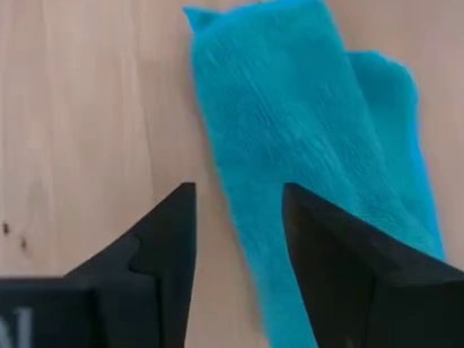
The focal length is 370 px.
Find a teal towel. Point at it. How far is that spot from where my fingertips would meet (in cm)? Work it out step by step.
Where the fingertips would meet: pixel (243, 208), depth: about 10.9 cm
Teal towel: pixel (309, 105), depth: about 17.8 cm
Forward = object depth - fingertip depth = 17.8 - 10.9 = 6.9 cm
Right of the fingertips: about 3.9 cm
Down from the fingertips: about -3.8 cm
Total distance = sqrt(forward^2 + right^2 + down^2) = sqrt(6.9^2 + 3.9^2 + (-3.8)^2) = 8.8 cm
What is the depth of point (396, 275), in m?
0.058
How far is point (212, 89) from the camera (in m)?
0.179
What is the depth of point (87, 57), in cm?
19.2
